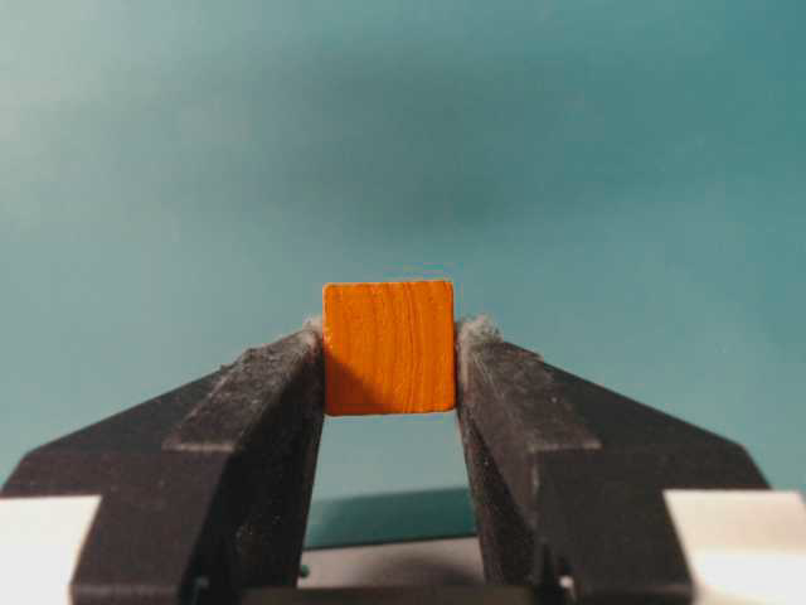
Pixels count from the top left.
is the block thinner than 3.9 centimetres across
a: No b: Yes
b

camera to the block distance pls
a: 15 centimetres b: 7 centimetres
a

